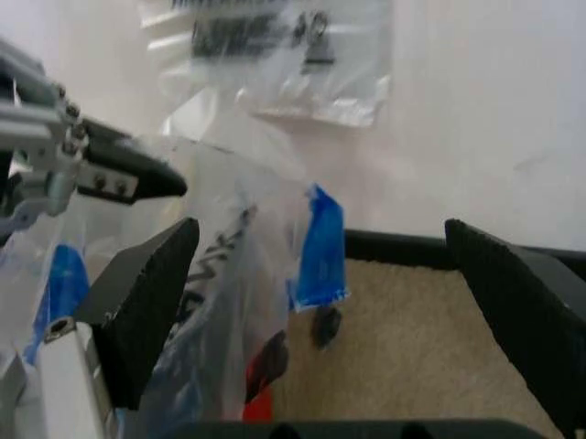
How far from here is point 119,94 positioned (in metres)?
0.501

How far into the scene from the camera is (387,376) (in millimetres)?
417

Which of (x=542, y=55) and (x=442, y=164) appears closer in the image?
(x=542, y=55)

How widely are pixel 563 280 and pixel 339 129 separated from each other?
0.361m

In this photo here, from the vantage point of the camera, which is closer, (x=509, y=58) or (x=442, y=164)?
(x=509, y=58)

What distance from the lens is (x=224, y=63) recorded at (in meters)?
0.394

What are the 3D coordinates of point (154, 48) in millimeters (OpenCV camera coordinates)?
(-188, -178, 404)

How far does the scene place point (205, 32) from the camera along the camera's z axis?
0.378m

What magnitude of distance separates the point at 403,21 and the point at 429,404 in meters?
0.359

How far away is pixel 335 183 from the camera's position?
471mm

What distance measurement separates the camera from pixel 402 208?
0.461 meters

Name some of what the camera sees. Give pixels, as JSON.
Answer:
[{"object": "blue tape strip", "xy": [320, 247]}]

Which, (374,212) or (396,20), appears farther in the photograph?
(374,212)

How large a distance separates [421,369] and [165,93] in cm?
47.3

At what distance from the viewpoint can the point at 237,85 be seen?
405 millimetres

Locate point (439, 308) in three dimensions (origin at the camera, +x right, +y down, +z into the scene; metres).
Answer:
(0.233, 0.102, 0.462)

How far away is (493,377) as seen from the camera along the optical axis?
1.291 ft

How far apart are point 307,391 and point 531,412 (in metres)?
0.280
